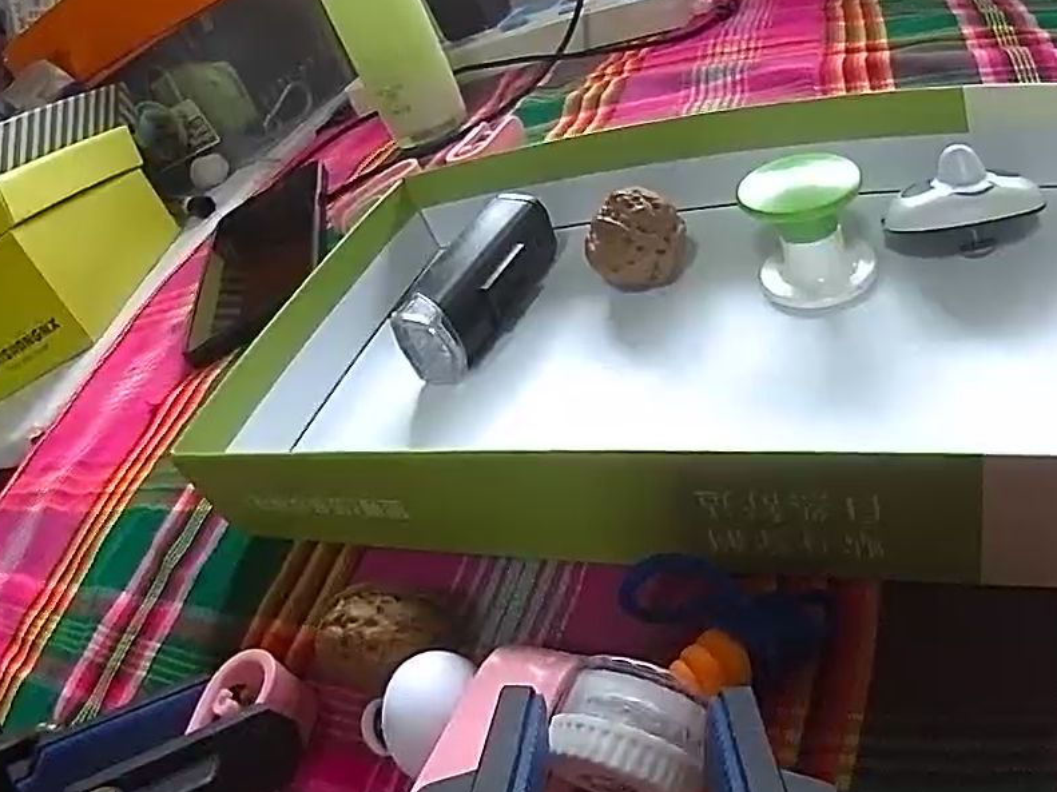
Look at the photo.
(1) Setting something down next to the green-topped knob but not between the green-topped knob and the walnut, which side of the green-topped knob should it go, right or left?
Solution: right
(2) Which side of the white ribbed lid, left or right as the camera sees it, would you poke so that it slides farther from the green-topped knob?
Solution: right
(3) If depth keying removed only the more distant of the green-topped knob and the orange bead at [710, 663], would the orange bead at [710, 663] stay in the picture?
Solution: yes
